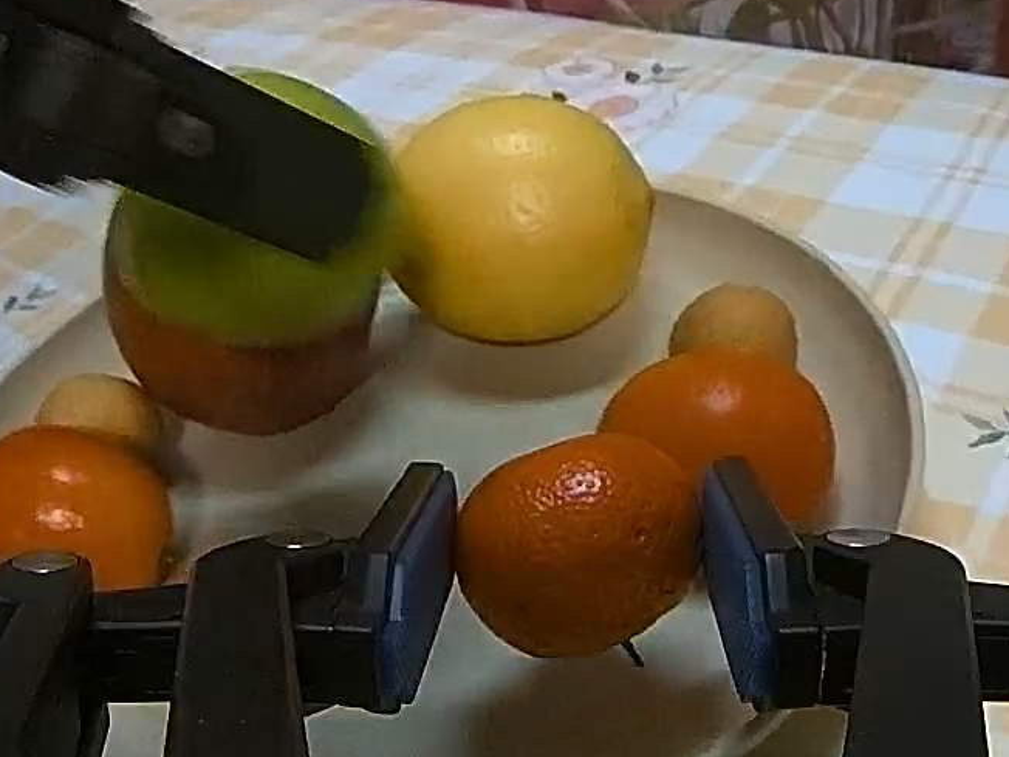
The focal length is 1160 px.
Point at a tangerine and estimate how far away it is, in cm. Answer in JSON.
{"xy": [51, 486], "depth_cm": 19.5}
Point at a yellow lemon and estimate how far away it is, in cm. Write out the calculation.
Pixel: (533, 206)
Edges: (520, 343), (527, 97)
Apparent span = √((527 - 520)² + (343 - 97)²) = 246 px
True span ≈ 5.4 cm
Depth = focal length · true span / apparent span = 1160 · 5.4 / 246 = 25.5 cm
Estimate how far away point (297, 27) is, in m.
0.514
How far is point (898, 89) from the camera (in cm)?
38.6
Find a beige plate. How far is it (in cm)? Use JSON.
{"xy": [497, 723], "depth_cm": 17.6}
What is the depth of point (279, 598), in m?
0.090
